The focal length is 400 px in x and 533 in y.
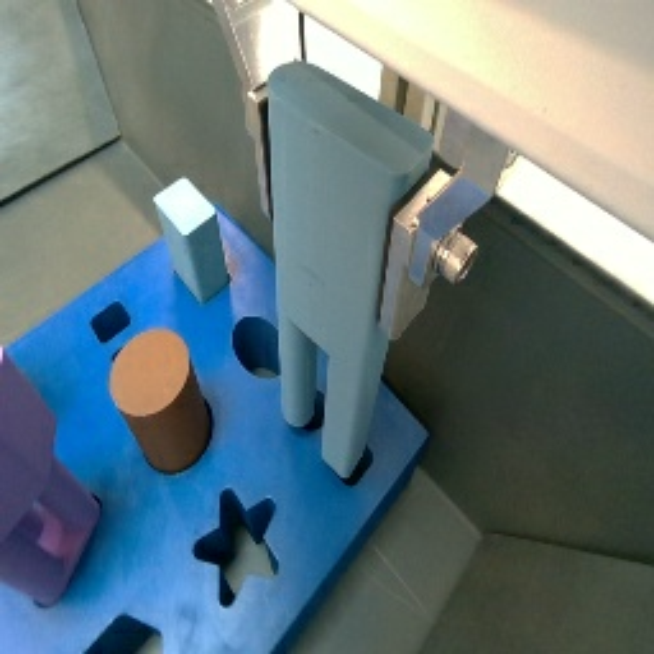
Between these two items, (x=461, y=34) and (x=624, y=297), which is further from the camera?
(x=624, y=297)

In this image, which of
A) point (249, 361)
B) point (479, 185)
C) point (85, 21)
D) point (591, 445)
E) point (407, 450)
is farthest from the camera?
point (85, 21)

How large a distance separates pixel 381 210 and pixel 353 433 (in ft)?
0.321

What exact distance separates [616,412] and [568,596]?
0.249ft

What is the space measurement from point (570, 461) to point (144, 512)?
0.762 ft

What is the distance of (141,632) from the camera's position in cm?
21.9

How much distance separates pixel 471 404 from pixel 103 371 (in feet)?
0.780

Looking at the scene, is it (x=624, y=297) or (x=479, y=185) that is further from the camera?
(x=624, y=297)

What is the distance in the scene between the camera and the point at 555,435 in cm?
21.1

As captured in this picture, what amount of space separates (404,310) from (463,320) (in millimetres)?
115

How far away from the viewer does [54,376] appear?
0.854ft

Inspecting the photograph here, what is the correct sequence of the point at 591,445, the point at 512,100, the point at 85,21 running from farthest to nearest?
the point at 85,21 > the point at 591,445 > the point at 512,100

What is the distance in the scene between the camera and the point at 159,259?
31.0cm

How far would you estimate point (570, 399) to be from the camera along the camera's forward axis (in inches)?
7.89

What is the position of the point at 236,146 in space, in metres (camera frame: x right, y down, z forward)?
(-0.067, -0.109, 0.320)

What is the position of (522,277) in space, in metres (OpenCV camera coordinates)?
(0.103, -0.019, 0.201)

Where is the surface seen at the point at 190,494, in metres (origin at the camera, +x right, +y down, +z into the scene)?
(-0.073, 0.071, 0.225)

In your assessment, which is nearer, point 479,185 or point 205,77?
point 479,185

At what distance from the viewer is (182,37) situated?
1.069 feet

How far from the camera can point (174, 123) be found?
37.7 cm

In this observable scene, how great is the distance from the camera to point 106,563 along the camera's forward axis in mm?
208

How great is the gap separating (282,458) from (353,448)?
5.5 cm

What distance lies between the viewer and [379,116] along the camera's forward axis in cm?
11.5
